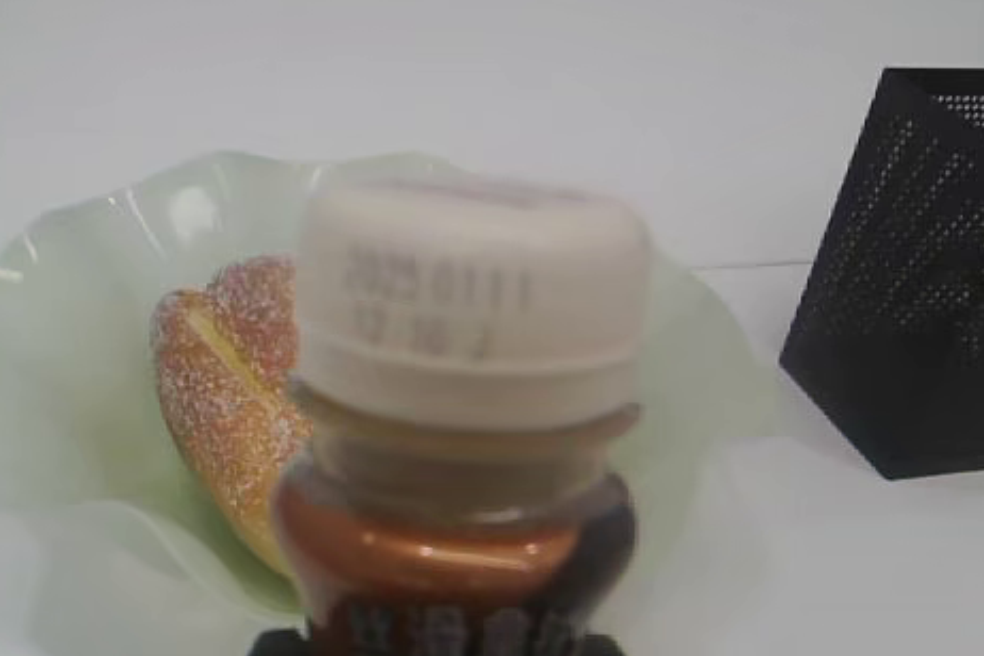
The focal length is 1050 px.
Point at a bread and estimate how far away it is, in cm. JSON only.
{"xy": [224, 341], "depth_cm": 27.0}
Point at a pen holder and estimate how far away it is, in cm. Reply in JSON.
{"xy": [942, 333], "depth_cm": 31.2}
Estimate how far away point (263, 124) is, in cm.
52.6
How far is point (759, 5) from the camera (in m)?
0.76
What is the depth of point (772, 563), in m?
0.30
